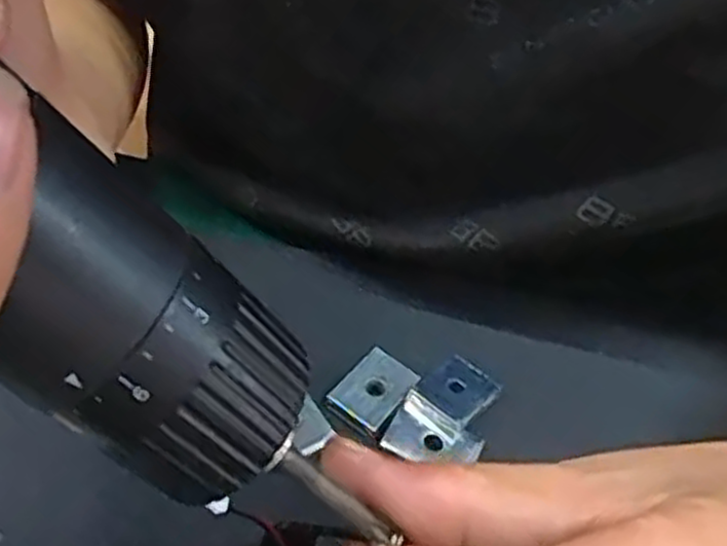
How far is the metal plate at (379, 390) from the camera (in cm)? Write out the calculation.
Edges: (397, 360), (350, 419)
Real size ≈ 2.5 cm
Size in the image = √((397 − 350)² + (419 − 360)²) = 75 px
Focal length ≈ 780 px
Distance = focal length × real size / size in the image = 780 × 2.5 / 75 = 26.0 cm
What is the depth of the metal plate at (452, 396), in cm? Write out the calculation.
Edges: (434, 369), (485, 411)
Real size ≈ 2.2 cm
Size in the image = √((485 − 434)² + (411 − 369)²) = 66 px
Distance = focal length × real size / size in the image = 780 × 2.2 / 66 = 26.0 cm
